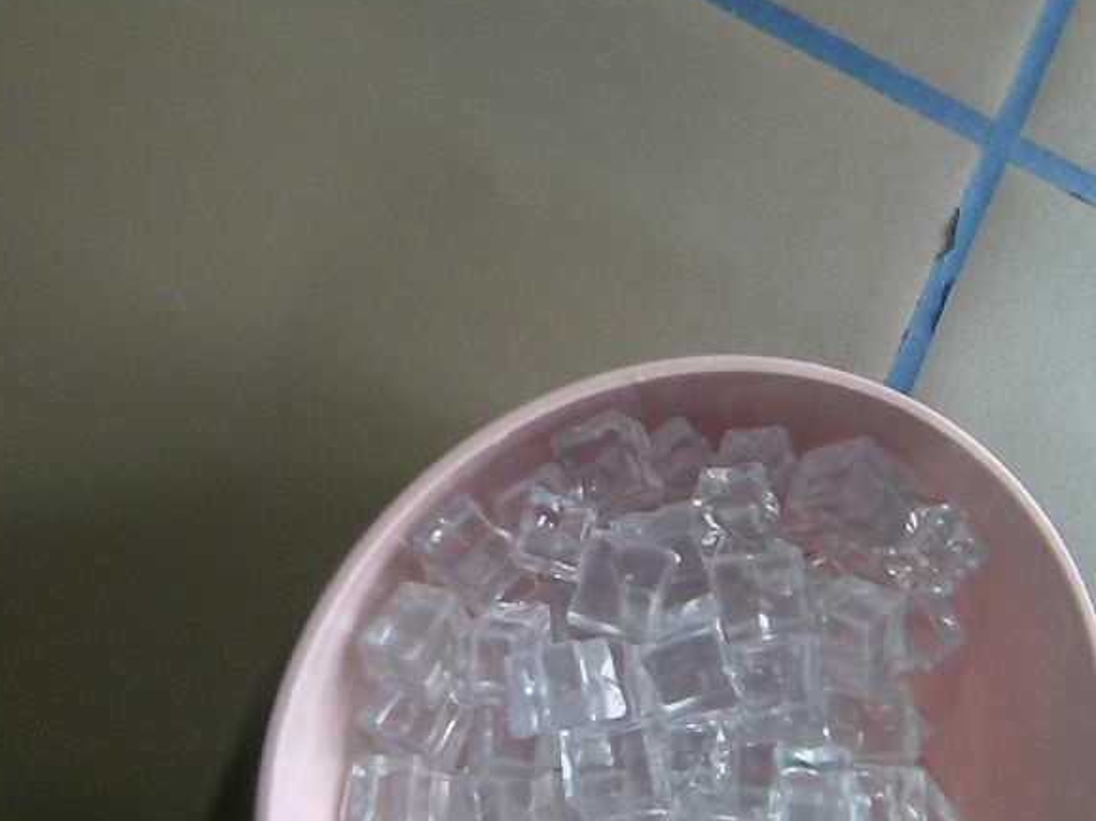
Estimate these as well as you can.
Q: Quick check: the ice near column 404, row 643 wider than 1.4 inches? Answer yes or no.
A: no
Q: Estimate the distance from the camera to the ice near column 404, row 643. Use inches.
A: 9.1 inches
